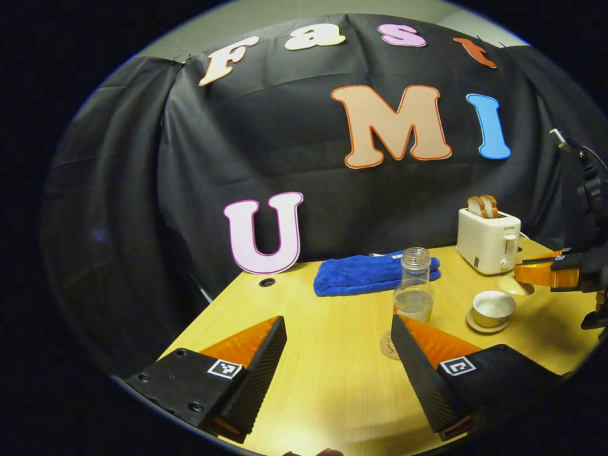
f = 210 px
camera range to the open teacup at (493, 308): 20.9 cm
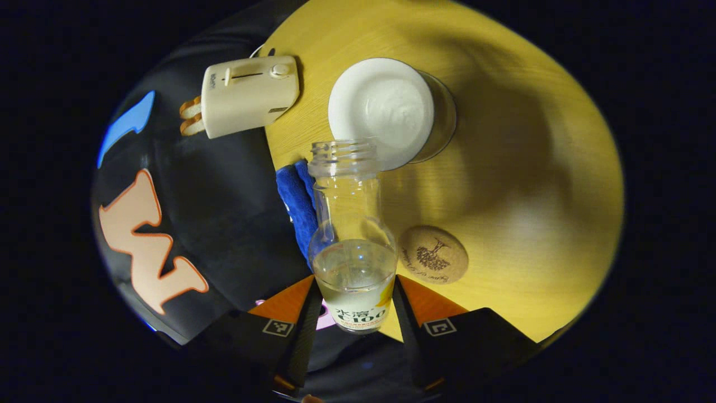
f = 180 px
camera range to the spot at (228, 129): 23.8 cm
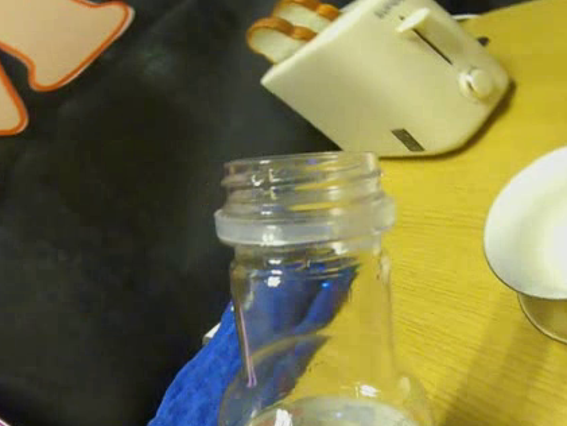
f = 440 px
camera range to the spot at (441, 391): 19.2 cm
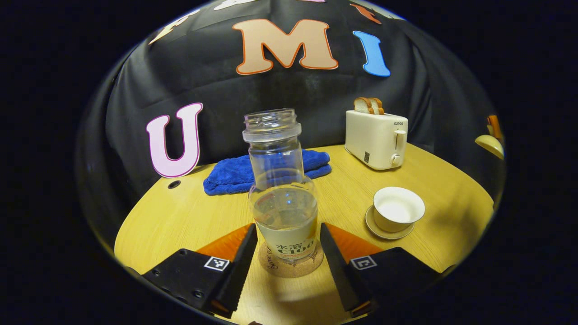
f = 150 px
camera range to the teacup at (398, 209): 16.9 cm
